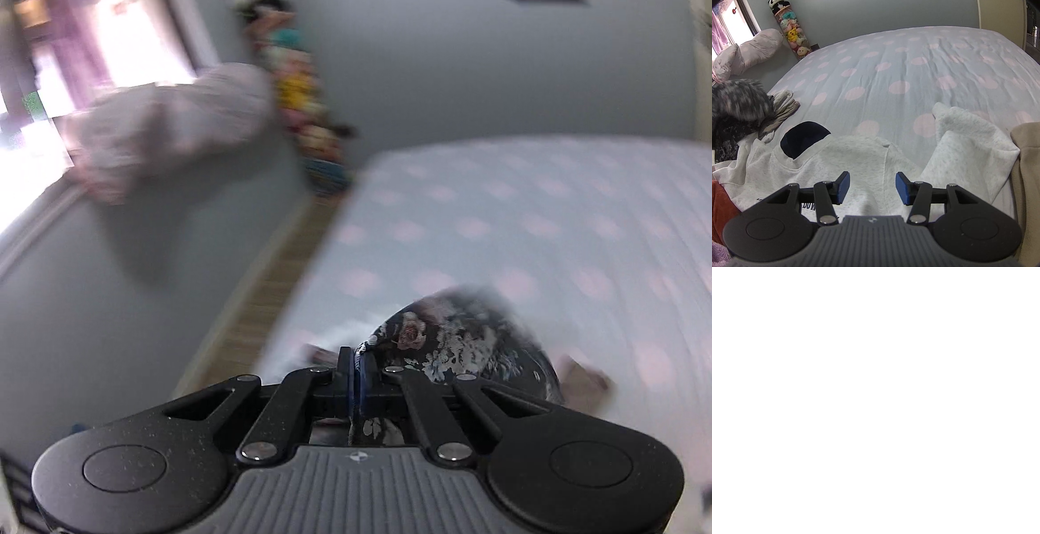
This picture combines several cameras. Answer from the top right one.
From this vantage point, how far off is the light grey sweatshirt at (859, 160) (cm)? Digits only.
26.3
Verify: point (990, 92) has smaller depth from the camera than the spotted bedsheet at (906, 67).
yep
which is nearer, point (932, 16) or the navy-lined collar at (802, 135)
navy-lined collar at (802, 135)
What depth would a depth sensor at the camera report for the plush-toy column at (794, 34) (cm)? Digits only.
155.0
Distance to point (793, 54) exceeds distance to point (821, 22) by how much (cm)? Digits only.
27.0
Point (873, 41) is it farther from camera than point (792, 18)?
nope
